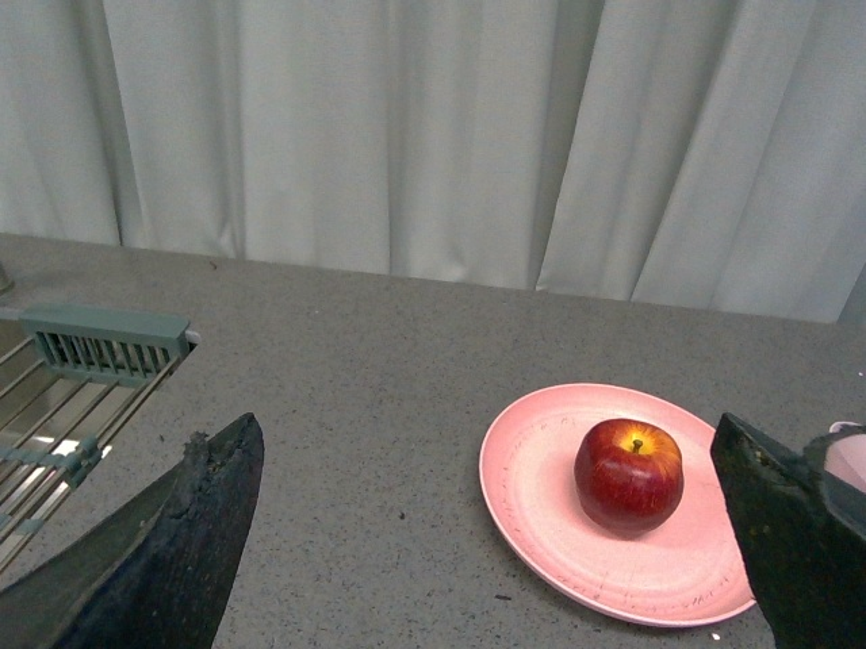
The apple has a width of 72 millimetres.
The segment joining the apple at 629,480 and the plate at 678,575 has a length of 83 millimetres.
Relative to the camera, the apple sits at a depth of 365 millimetres.
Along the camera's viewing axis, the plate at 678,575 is 379 millimetres out.
